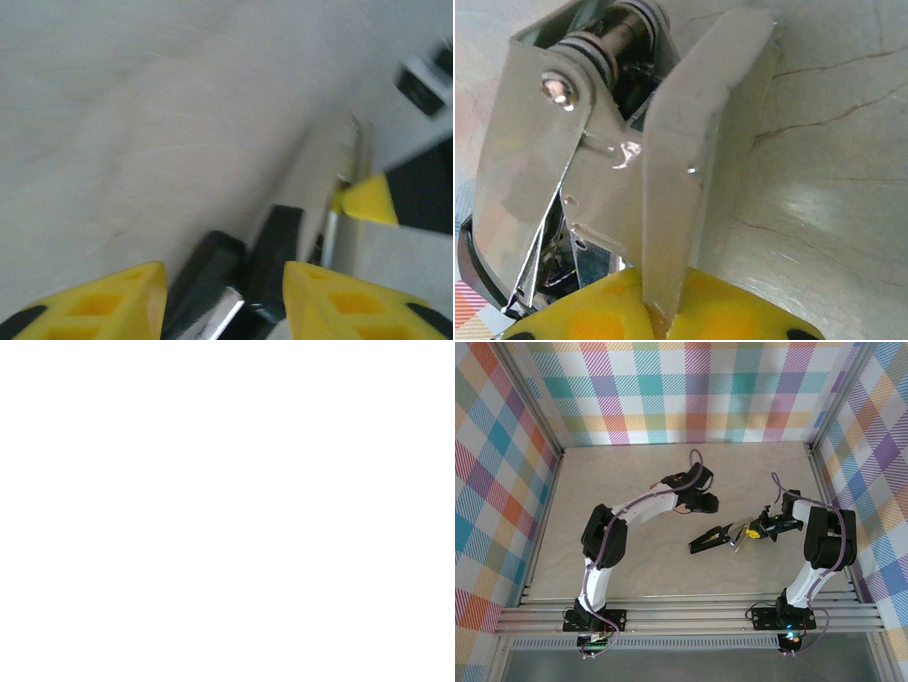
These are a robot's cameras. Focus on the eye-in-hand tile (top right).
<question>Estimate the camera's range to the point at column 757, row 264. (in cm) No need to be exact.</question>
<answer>Looks like 10 cm.</answer>
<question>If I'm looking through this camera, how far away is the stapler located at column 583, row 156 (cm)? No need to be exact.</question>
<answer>Approximately 6 cm.</answer>
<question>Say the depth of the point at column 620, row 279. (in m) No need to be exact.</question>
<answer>0.08 m, roughly.</answer>
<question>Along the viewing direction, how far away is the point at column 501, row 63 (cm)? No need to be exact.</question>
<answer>Roughly 14 cm from the viewpoint.</answer>
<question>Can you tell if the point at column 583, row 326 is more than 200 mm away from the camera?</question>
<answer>No.</answer>
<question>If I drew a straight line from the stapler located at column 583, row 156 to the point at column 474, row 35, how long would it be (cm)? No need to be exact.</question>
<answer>I get 11 cm.</answer>
